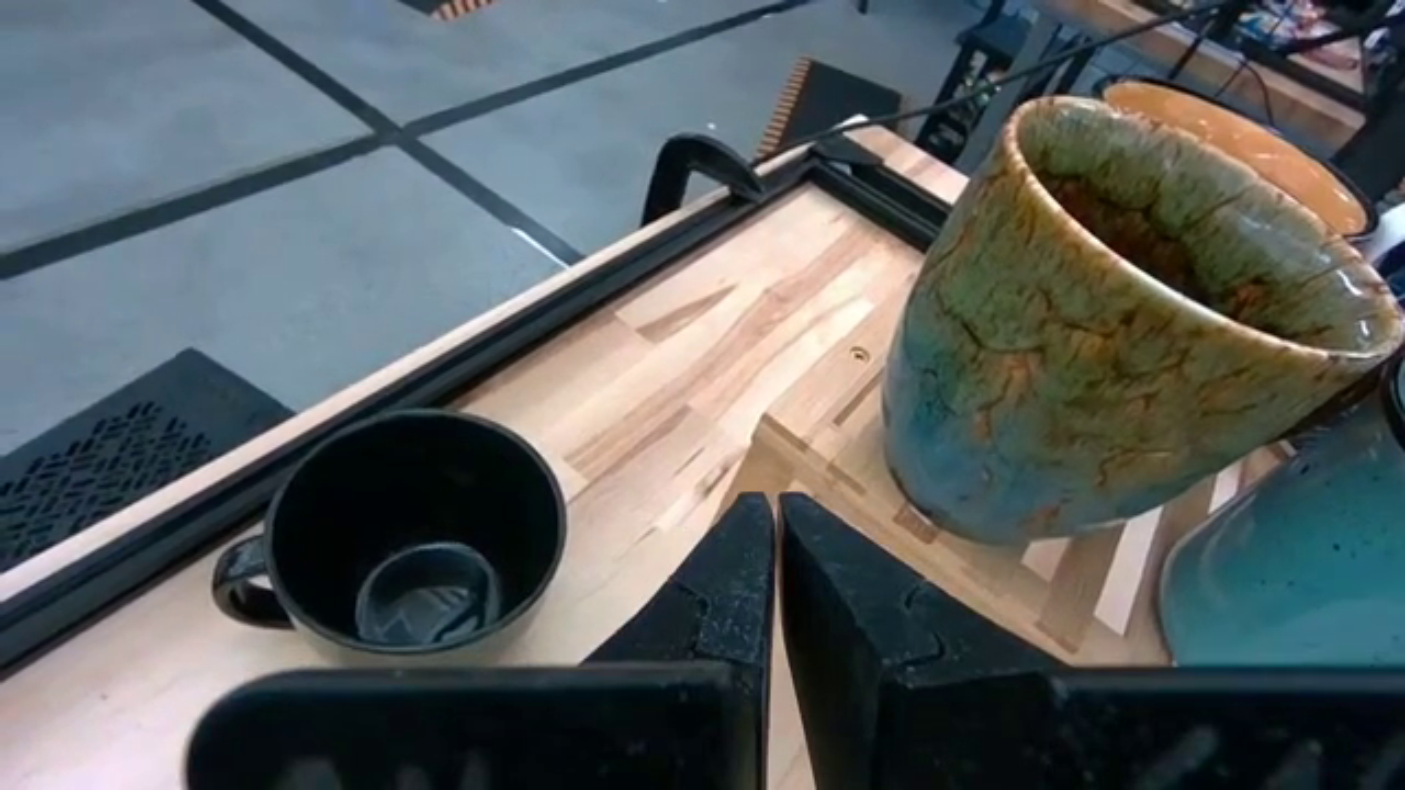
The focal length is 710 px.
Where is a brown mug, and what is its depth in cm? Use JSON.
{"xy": [1109, 319], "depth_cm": 15.2}
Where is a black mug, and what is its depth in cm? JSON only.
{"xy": [407, 538], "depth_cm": 35.0}
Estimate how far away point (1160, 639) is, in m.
0.233
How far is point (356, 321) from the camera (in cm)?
160.9
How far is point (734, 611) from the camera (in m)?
0.068
